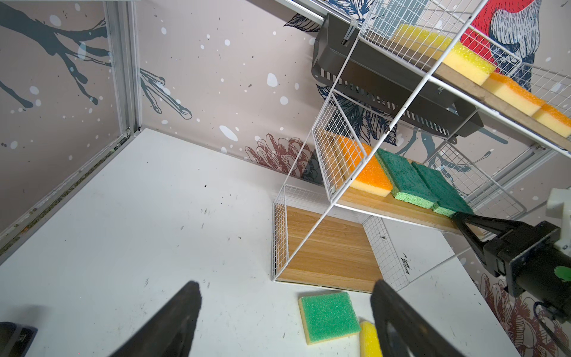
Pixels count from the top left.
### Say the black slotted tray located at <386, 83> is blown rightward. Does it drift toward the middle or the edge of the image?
The edge.

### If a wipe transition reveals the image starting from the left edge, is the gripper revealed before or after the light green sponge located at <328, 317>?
Before.

